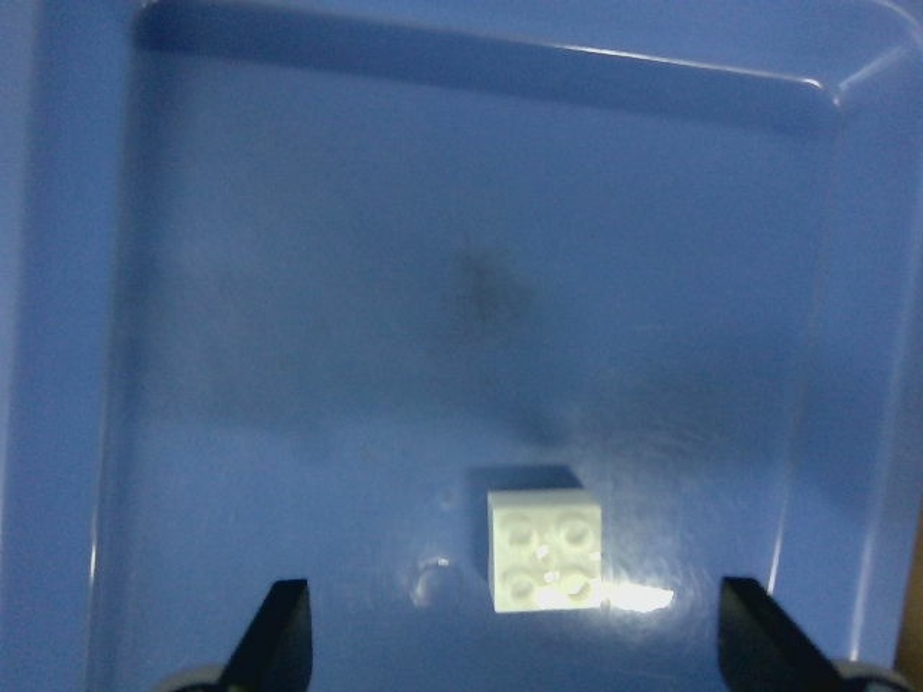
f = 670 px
Straight-line range from the fingertips to the blue tray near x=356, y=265: 4.5 inches.
Distance from the claw tips to the block is estimated at 1.9 inches.
